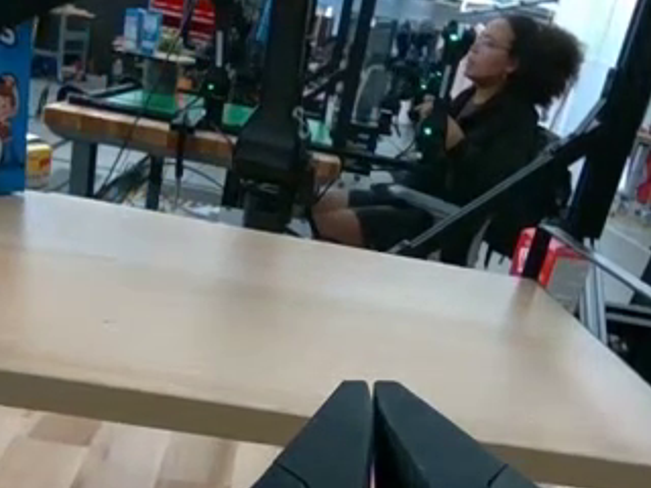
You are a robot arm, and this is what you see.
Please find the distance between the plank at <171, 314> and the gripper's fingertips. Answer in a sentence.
Right now, the plank at <171, 314> is 14.2 cm from the gripper tips.

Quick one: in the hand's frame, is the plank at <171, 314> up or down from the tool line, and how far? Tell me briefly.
The gripper should go 3.0 cm down.

